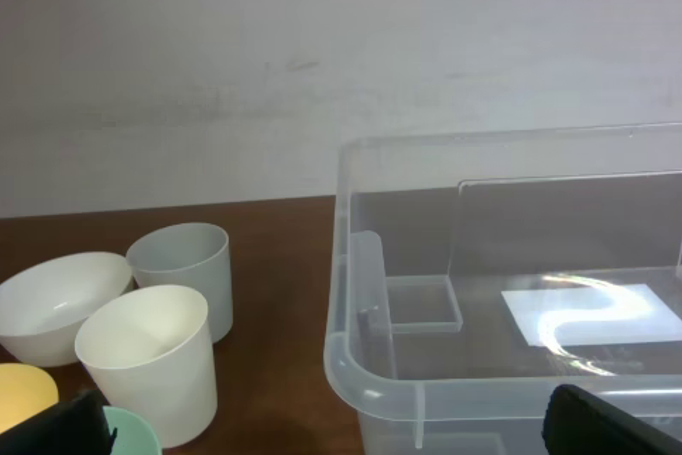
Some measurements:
[request] I'm aiming for the white bowl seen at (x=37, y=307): left or right from here? Answer in JSON.
[reply] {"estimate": "left"}
[request] What distance is the container seen at (x=523, y=283) from the camera at? (Unit: centimetres) Answer in JSON.
[reply] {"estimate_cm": 41.2}
[request] hmm, the container seen at (x=523, y=283)... left of my hand or right? Answer in JSON.
[reply] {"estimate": "right"}
[request] Along the direction of approach, how far does the white bowl lie ahead of the tips? (Unit: centimetres) Answer in JSON.
[reply] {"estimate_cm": 26.8}
